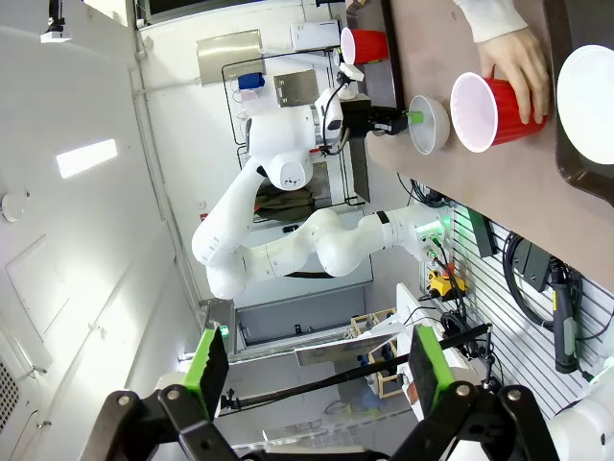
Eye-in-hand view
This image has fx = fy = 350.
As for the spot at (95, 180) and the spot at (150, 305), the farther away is the spot at (150, 305).
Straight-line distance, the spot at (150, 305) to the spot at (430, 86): 3.09 m.
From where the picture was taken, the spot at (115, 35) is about 2.65 m away.
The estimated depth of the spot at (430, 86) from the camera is 0.63 m.
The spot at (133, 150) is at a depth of 3.05 m.
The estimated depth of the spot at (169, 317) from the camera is 3.36 m.
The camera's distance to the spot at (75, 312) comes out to 1.90 m.
